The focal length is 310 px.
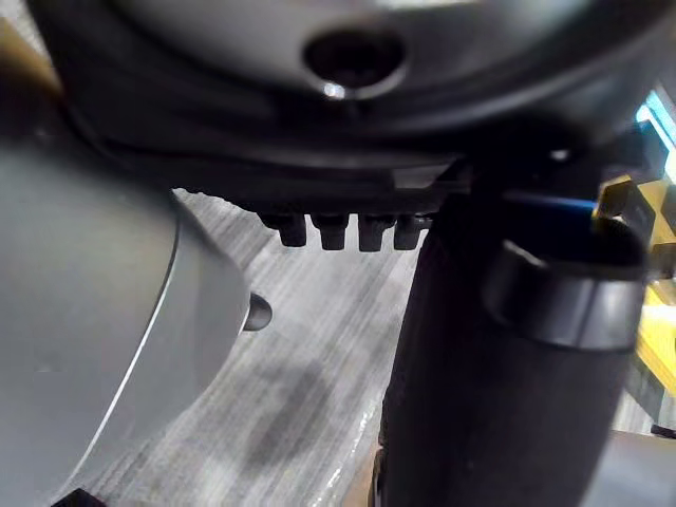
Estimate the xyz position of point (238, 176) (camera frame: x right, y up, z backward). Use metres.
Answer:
(-0.025, 0.020, -0.069)

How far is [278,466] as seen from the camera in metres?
0.548

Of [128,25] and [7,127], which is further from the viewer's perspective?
[7,127]

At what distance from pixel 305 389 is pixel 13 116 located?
0.562 metres

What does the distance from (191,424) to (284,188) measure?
0.553 metres

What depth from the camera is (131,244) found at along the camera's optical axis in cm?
10.0

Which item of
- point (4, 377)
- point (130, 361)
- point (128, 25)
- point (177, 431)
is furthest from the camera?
point (177, 431)

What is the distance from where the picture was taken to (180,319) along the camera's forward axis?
12.0cm

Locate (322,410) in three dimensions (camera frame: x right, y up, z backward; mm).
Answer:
(-54, -261, -587)

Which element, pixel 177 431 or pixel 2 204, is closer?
pixel 2 204

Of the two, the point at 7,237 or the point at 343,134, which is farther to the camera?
the point at 7,237

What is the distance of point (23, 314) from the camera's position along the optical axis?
0.251ft

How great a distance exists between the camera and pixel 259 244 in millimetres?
559

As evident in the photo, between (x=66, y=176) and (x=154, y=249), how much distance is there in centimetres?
3.0

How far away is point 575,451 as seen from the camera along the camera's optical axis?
0.130 feet

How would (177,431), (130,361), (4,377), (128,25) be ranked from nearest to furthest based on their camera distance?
(128,25) → (4,377) → (130,361) → (177,431)

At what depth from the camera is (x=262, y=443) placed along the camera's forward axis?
1.770 feet

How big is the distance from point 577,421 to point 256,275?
21.69 inches

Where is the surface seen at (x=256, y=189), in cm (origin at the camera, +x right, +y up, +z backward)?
(-2.3, 1.9, -7.5)

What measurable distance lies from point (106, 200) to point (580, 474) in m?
0.126

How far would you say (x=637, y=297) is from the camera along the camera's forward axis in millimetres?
37

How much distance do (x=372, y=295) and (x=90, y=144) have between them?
0.572 m

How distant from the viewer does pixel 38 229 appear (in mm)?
80
